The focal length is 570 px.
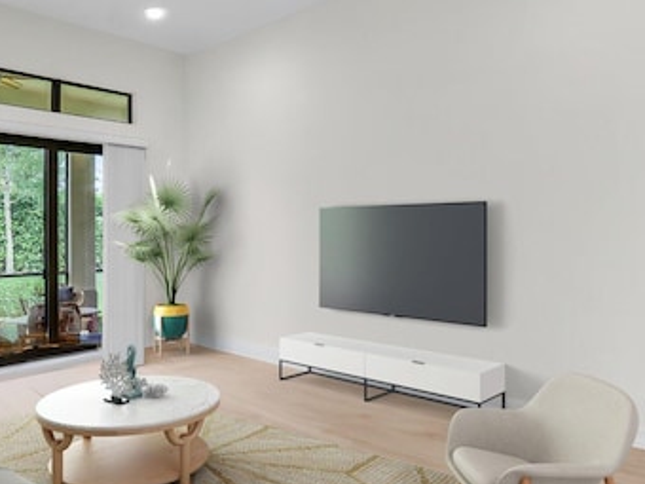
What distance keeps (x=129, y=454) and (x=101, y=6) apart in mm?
3825

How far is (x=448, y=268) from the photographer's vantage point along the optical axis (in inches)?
165

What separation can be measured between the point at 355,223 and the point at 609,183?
6.24ft

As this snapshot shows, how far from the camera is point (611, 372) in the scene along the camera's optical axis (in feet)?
11.7

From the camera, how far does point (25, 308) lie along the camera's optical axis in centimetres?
525

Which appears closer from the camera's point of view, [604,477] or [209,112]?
[604,477]

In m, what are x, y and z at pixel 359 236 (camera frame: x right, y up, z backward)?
(0.29, 0.05, -4.71)

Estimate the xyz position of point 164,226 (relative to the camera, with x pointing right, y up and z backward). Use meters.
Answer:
(-1.58, 0.16, -5.59)

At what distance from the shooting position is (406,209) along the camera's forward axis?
14.5 feet

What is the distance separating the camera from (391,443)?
3547mm

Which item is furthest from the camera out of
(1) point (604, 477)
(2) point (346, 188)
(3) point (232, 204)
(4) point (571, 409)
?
(3) point (232, 204)

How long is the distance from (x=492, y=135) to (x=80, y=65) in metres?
3.91

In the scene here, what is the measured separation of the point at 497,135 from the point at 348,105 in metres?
1.38

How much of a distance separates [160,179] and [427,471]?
13.8 feet

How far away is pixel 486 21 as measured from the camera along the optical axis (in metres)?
4.04

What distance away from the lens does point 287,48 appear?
5299 mm

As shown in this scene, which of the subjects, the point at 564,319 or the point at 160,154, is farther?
the point at 160,154

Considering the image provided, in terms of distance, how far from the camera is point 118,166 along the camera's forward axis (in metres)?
5.68

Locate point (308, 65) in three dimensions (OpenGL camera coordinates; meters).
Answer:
(-0.14, 1.61, -5.13)

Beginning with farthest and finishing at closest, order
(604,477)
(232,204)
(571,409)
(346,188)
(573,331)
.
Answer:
(232,204)
(346,188)
(573,331)
(571,409)
(604,477)

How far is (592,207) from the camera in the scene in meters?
3.61

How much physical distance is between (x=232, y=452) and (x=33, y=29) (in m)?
4.15

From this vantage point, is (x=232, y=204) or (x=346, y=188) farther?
(x=232, y=204)
